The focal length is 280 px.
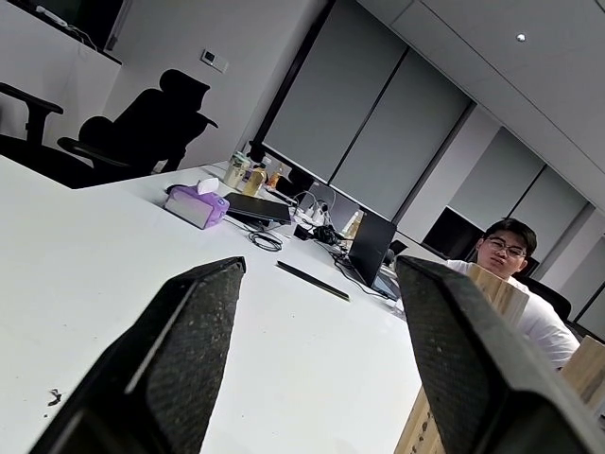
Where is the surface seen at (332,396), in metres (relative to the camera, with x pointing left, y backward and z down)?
(-0.025, -0.355, 0.187)

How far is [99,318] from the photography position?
0.269m

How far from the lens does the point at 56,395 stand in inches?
7.58

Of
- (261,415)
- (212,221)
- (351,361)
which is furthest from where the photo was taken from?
(212,221)

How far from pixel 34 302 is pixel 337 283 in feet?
2.147

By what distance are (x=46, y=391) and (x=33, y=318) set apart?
7.3 centimetres

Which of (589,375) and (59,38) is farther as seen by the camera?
(59,38)

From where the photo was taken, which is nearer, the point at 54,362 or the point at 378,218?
the point at 54,362

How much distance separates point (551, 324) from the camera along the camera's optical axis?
1078mm

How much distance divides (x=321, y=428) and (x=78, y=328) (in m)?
0.248

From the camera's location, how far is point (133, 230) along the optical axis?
44.7cm

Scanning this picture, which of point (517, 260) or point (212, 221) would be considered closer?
point (212, 221)

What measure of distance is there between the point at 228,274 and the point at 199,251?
0.461 m

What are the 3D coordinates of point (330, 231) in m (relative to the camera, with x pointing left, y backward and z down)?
(-0.081, -1.243, -0.063)

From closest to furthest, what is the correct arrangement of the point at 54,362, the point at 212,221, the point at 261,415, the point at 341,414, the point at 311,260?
the point at 54,362
the point at 261,415
the point at 341,414
the point at 212,221
the point at 311,260

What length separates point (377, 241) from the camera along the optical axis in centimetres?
100.1

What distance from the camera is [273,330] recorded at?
41.3 cm

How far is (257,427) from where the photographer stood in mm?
259

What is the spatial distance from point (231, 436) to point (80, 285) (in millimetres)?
211

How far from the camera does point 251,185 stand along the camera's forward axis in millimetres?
1169

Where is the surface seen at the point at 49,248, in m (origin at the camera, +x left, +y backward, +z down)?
(0.286, -0.312, 0.003)

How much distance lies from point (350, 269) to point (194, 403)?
3.302ft

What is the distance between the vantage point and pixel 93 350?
0.778ft
